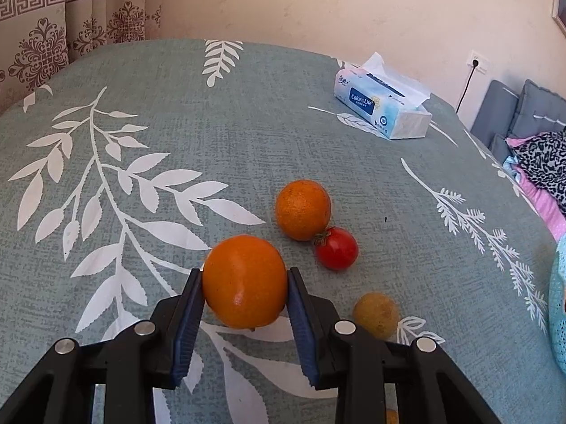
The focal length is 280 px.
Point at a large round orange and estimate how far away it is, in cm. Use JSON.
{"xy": [243, 270], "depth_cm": 10.4}
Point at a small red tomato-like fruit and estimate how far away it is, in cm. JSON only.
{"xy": [335, 248], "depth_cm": 15.6}
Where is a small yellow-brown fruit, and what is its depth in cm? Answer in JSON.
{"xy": [375, 312], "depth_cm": 12.4}
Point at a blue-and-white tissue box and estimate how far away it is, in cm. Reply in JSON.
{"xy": [393, 107], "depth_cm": 27.9}
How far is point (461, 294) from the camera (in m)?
0.157
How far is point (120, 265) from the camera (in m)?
0.146
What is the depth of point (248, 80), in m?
0.352
